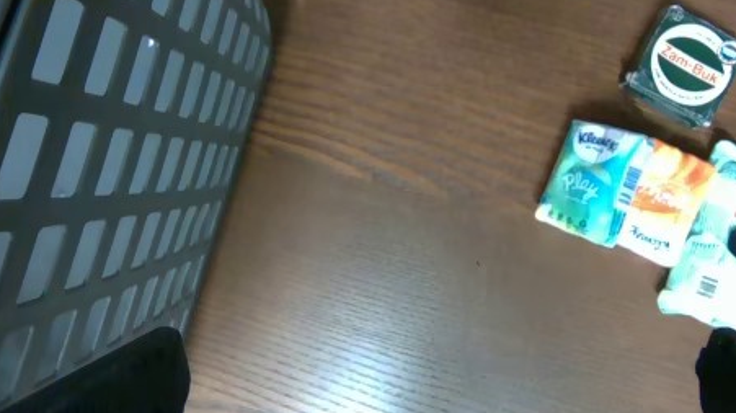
end-effector offset to the grey basket at (84,98): 12 centimeters left; 2 centimeters up; 10 centimeters forward
the dark green round-labelled Zam-Buk tin at (692,56) offset from fingertips along pointing direction: 29 centimeters
the snack bag at (679,177) fingertip range: 30 centimeters
lateral gap from the gripper to the dark green round-labelled Zam-Buk tin at (692,56): 17 centimeters right
the mint wipes pack at (591,186) depth (from camera): 34 centimeters
left or right from the jaws to the mint wipes pack at (591,186): right
